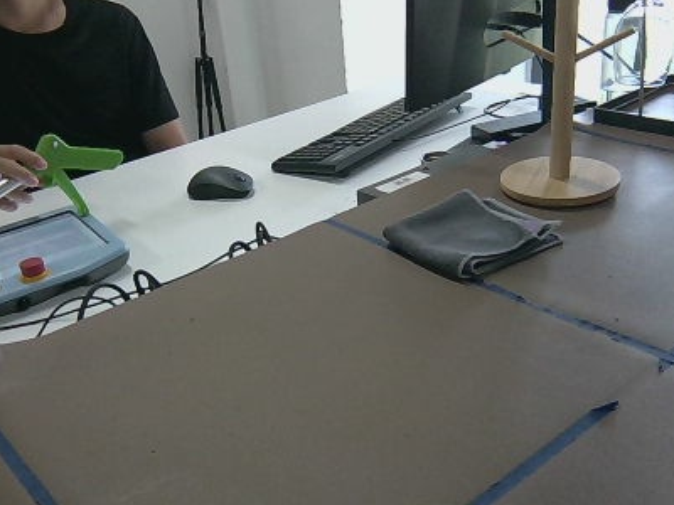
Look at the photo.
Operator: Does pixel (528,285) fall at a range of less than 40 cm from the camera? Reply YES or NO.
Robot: NO
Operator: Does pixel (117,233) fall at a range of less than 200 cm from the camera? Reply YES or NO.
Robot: YES
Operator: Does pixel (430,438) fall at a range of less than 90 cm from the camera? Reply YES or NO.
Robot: YES
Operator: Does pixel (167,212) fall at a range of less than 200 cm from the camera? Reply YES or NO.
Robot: YES
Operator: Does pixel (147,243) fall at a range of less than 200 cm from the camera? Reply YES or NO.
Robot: YES
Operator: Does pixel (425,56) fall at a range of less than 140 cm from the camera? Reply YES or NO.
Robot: YES
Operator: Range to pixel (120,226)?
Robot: 116.2 cm
